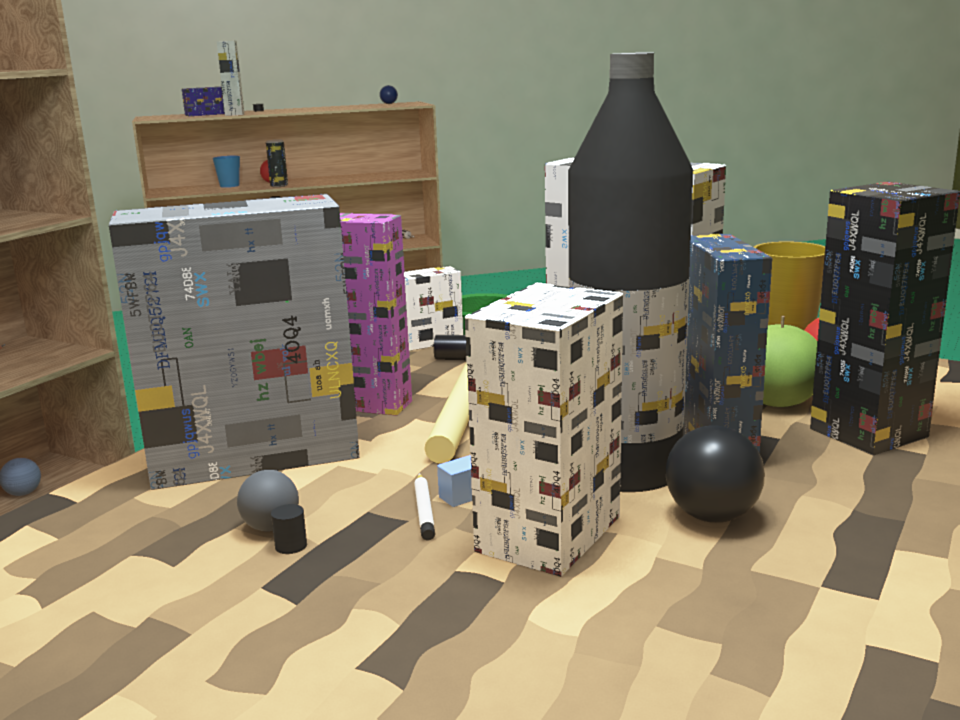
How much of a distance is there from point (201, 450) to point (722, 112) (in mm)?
4203

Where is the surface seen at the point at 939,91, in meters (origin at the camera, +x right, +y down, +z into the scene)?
(2.319, -1.355, 4.817)

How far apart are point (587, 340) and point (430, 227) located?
2533 mm

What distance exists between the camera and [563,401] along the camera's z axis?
0.57 m

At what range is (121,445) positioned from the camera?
185.1cm

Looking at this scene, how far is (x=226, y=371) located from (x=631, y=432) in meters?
0.31

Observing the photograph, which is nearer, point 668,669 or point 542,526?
point 668,669

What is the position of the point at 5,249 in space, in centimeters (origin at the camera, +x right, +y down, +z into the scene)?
(-90.9, -21.2, 182.8)

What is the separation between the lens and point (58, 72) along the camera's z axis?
160.3 cm

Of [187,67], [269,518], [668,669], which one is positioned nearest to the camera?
[668,669]

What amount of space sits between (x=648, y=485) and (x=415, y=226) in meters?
2.52

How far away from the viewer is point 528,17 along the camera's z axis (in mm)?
4132

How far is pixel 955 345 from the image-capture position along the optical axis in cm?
323.0

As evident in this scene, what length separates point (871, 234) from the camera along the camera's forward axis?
719 mm

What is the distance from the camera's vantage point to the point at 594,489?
62.9cm

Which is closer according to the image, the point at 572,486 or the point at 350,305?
the point at 572,486

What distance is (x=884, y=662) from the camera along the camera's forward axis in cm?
51.3

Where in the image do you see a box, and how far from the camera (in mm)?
[237,336], 725 mm
